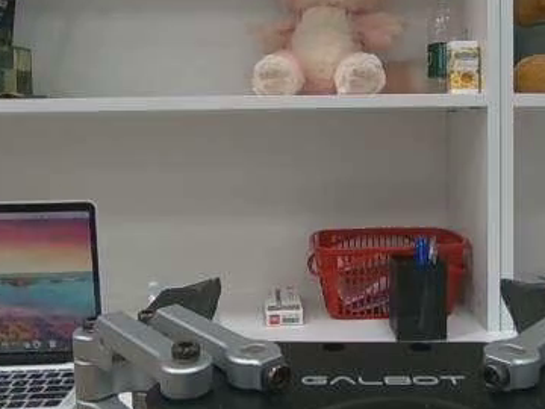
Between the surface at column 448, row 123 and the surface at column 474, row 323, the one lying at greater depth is the surface at column 448, row 123.
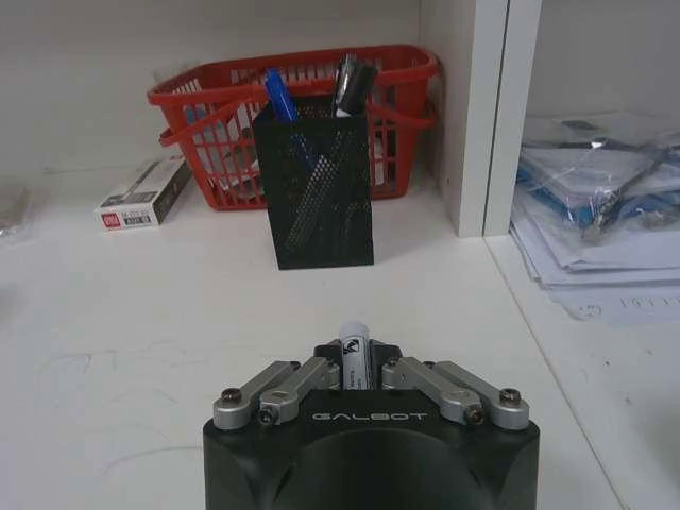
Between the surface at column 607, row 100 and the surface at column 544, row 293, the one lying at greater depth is the surface at column 607, row 100.
